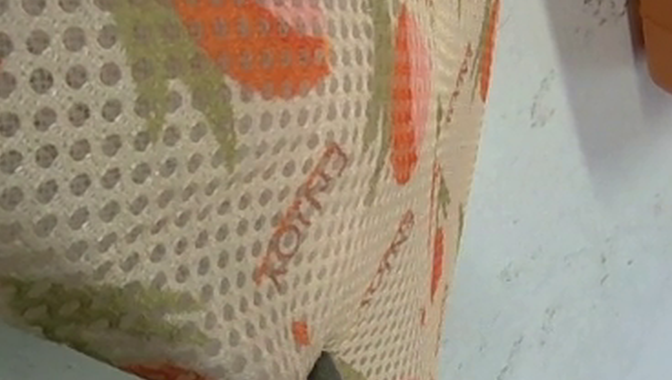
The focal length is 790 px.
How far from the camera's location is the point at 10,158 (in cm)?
7.2

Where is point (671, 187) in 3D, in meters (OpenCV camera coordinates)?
(0.202, -0.001, 0.486)

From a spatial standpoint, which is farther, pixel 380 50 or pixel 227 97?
pixel 380 50

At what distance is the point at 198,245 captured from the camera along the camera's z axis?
91 millimetres

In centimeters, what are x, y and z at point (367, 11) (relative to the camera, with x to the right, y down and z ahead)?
(0.5, -2.5, 11.8)

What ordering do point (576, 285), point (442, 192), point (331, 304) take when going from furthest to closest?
point (576, 285), point (442, 192), point (331, 304)

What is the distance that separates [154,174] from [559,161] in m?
0.314

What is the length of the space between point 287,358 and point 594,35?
278 millimetres

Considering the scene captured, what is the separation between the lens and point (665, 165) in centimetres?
46.5

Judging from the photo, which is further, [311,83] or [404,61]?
[404,61]

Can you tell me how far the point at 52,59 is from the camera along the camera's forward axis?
74 millimetres

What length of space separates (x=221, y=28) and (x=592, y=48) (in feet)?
0.953

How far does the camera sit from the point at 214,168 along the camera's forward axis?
0.091 m

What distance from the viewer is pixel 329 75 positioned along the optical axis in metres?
0.108

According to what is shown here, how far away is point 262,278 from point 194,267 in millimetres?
13

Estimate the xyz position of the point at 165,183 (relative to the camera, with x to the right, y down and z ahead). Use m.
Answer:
(-0.018, -0.001, 0.085)

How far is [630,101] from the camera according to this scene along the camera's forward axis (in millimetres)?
396

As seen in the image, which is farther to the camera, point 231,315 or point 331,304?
point 331,304

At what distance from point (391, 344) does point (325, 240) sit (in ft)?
0.200

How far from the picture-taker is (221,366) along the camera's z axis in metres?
0.096

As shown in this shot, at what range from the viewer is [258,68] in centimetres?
9.5

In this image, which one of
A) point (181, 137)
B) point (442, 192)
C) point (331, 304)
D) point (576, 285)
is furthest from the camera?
point (576, 285)
